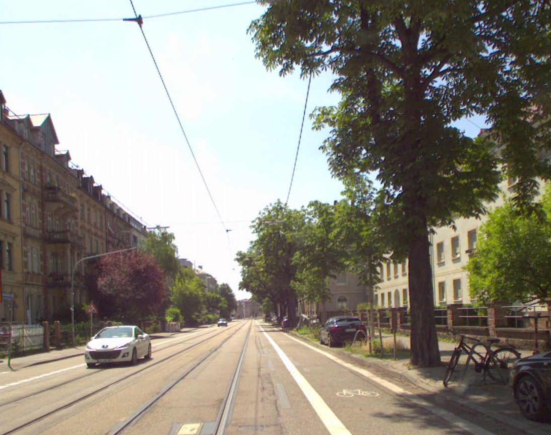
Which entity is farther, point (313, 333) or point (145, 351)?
point (313, 333)

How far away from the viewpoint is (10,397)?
29.8ft

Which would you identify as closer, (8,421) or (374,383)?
(8,421)

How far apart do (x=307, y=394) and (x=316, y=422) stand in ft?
7.31

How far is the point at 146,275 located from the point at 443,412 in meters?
42.6

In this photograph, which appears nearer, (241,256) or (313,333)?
(313,333)

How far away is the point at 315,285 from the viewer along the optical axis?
31.8 metres

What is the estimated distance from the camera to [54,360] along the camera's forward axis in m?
18.5

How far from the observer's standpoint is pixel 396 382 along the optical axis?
9876 millimetres

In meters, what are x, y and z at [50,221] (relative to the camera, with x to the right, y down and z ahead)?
(-20.02, 0.39, 42.66)

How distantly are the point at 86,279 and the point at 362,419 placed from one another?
43.1 metres

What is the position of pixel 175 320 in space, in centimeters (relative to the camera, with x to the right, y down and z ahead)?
(-1375, 1383, 6407)

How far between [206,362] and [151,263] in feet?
109

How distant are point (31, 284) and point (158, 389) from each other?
32.6 m

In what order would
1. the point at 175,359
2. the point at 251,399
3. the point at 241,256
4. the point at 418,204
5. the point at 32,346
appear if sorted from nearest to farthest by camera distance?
the point at 251,399
the point at 418,204
the point at 175,359
the point at 32,346
the point at 241,256

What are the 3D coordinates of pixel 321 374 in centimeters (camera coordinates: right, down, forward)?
(110, 375, 1137)

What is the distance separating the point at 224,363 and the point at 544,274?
15161 mm

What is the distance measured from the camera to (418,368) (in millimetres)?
11102

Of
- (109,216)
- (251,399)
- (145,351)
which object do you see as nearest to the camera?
(251,399)

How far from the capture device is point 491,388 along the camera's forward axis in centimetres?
856

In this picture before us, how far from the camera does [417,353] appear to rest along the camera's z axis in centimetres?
1177

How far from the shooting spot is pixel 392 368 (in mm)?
11574

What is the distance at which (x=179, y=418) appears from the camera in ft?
21.6
